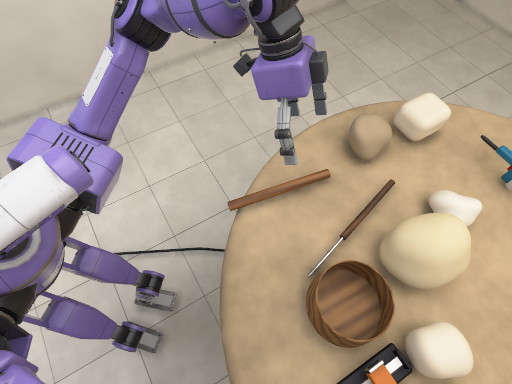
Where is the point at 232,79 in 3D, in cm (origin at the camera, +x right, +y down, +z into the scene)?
(-18.8, -90.1, 253.5)

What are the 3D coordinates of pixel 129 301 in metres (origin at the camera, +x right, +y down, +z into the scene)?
(-0.684, 0.592, 1.713)

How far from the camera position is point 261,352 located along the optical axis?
93.2 cm

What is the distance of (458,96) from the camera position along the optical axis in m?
2.503

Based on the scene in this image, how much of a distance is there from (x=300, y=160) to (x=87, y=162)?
807 mm

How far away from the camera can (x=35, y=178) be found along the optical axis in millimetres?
447

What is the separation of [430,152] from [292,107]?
36.73 inches

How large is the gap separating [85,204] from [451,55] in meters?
3.138

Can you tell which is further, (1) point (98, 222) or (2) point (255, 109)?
(2) point (255, 109)

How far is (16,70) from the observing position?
204.4 centimetres

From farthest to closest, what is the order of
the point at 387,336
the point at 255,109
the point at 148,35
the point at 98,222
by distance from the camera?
the point at 255,109, the point at 98,222, the point at 387,336, the point at 148,35

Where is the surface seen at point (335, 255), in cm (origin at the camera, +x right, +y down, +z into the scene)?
(27.1, 21.6, 107.8)

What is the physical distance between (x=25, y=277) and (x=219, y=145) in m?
1.737

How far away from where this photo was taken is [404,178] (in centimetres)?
123.1

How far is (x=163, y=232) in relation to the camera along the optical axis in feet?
6.251

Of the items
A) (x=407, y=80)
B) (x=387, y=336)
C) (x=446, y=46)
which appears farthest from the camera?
(x=446, y=46)

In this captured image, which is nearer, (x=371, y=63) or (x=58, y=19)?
(x=58, y=19)

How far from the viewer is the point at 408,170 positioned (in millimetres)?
1249

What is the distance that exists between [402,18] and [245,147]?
209.5 cm

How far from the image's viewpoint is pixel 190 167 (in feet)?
6.987

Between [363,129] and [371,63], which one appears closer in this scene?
[363,129]

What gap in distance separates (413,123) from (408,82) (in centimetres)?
159.1

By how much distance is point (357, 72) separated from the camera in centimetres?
260.7
